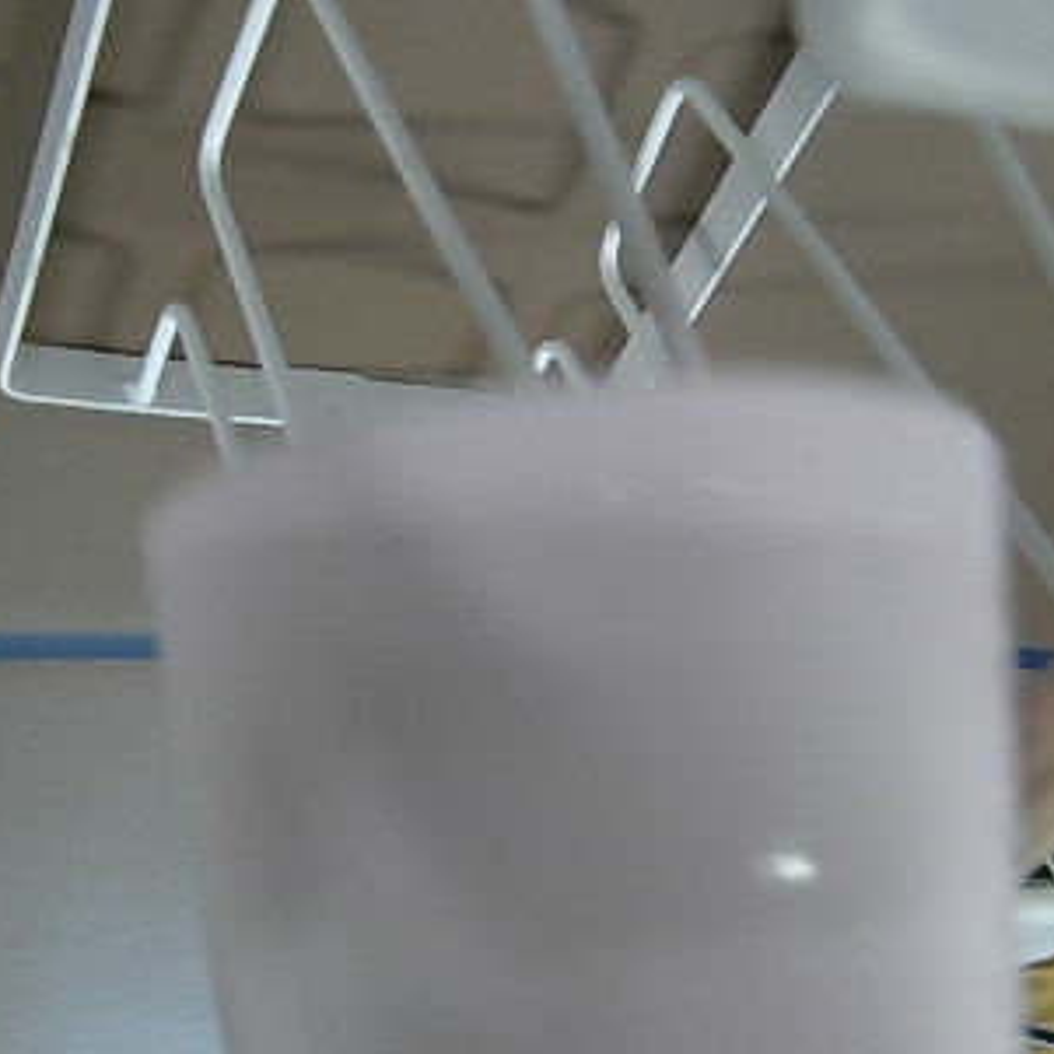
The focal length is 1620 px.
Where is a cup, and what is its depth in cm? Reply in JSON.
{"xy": [597, 712], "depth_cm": 8.9}
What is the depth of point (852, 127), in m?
0.314
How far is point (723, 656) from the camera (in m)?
0.091
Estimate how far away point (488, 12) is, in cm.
27.1
